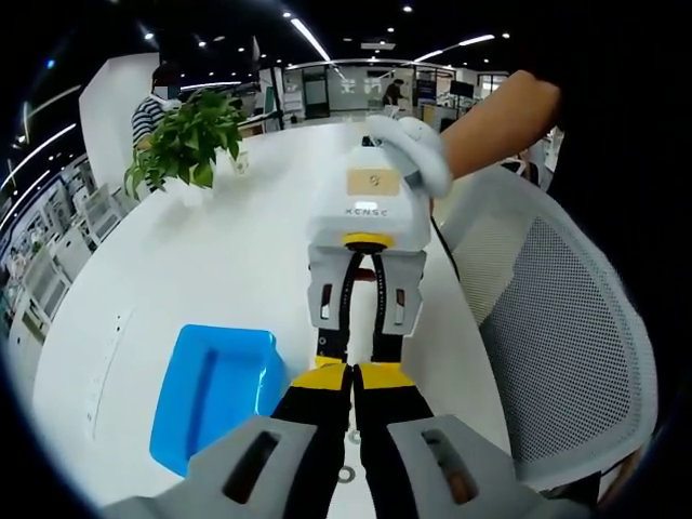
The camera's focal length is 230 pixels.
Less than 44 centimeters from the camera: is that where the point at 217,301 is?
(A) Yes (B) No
A
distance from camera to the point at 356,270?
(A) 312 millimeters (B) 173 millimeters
B
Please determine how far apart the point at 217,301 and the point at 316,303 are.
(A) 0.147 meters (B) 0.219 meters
B
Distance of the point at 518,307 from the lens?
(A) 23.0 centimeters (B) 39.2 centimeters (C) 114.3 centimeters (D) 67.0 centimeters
A
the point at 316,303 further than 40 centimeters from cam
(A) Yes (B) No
B
